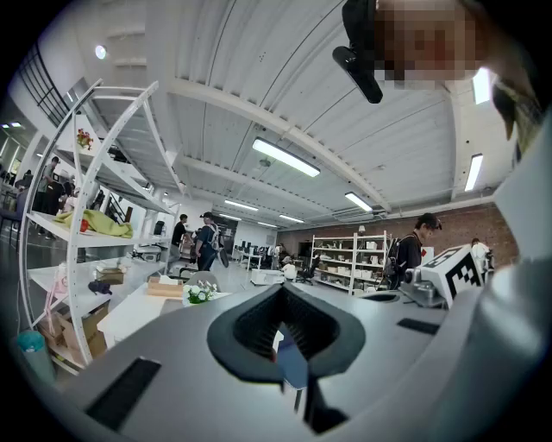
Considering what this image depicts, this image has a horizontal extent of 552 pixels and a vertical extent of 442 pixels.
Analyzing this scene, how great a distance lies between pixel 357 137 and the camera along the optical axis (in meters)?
1.619

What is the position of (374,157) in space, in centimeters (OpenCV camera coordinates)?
(175.6, -113.7, 189.0)

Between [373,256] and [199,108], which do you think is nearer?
[199,108]

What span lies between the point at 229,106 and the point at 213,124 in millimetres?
723

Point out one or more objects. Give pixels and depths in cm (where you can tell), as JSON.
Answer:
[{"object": "white shelving rack", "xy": [95, 216]}, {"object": "wooden box", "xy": [164, 288], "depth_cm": 61.4}, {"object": "white table", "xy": [138, 318]}, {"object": "potted flower", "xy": [201, 293]}]

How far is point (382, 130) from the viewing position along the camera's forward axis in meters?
1.350

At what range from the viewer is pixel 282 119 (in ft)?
5.109

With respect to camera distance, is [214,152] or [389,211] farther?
[389,211]

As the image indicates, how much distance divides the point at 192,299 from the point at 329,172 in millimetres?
2991

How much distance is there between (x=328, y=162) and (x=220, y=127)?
1.924m

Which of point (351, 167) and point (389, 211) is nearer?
point (351, 167)

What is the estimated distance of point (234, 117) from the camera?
161.9 cm

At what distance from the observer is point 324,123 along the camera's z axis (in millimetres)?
1529

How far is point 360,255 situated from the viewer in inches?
151.58

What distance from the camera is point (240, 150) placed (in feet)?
7.783

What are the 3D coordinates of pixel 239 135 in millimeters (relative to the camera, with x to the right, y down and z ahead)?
(-656, -1481, 1971)

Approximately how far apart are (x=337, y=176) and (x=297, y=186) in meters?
1.095

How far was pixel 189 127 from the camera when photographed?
1762 millimetres
